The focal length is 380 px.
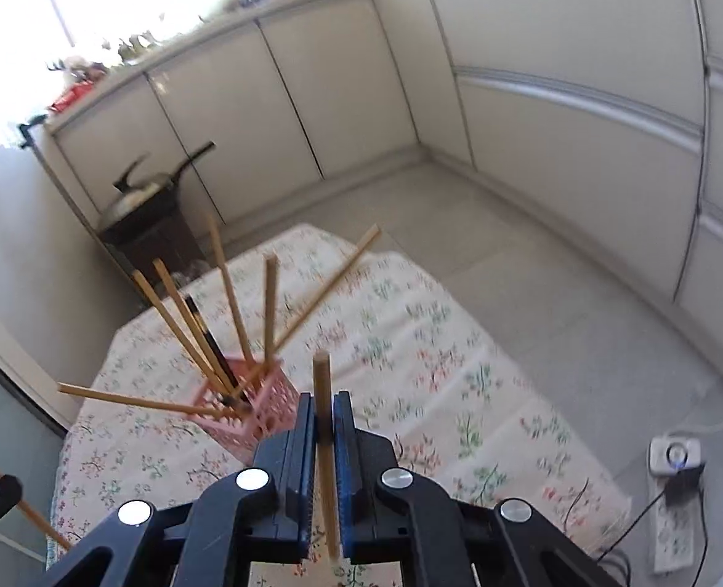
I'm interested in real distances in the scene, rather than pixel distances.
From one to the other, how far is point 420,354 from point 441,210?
0.822 m

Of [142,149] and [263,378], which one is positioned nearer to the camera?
[263,378]

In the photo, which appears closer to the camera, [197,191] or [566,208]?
[566,208]

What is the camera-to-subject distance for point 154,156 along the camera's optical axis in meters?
1.098

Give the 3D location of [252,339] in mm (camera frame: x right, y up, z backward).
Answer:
(-149, -63, -504)

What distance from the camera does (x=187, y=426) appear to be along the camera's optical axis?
1.363 feet

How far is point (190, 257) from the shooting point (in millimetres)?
1119

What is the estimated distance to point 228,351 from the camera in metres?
0.494

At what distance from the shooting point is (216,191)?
4.115 feet

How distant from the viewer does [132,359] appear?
0.549 meters

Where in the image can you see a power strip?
(672, 522)

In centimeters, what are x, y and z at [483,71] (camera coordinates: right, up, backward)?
(31.0, 54.3, -78.3)

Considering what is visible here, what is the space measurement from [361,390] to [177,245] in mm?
908

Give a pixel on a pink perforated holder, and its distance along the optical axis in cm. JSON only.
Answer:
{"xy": [258, 414], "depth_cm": 28.5}

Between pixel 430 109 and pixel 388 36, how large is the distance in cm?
31.6

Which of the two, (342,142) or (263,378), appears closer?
(263,378)

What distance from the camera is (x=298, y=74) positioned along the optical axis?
1.121 meters

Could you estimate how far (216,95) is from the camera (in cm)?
106.7

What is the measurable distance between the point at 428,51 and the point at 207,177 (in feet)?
2.780
